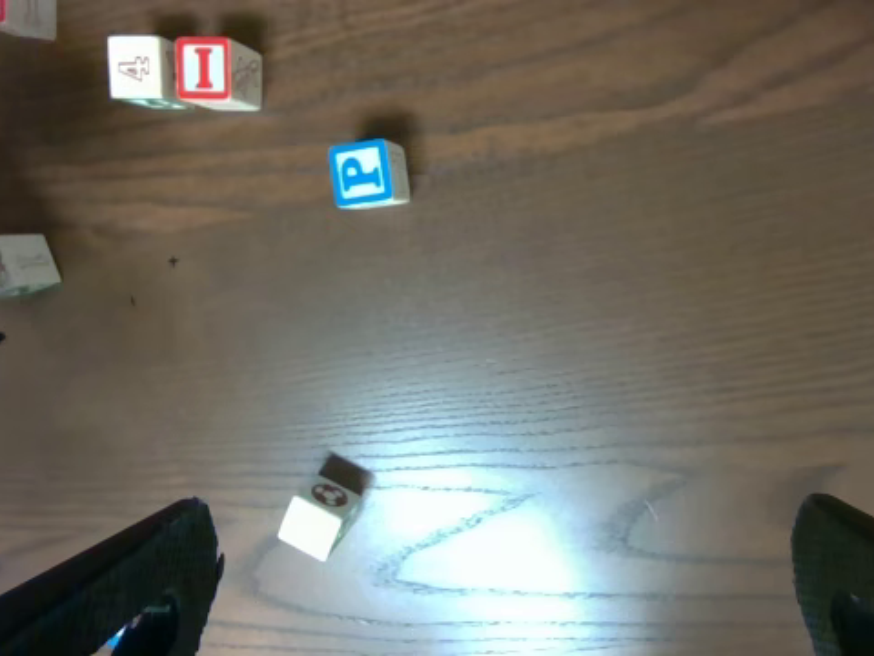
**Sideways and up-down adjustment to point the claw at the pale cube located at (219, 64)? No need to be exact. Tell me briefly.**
Adjust 139 mm to the left and 68 mm up.

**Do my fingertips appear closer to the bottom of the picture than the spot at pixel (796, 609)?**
No.

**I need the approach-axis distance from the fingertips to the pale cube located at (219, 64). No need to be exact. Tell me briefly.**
About 245 mm along the axis.

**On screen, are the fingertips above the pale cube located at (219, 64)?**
No.

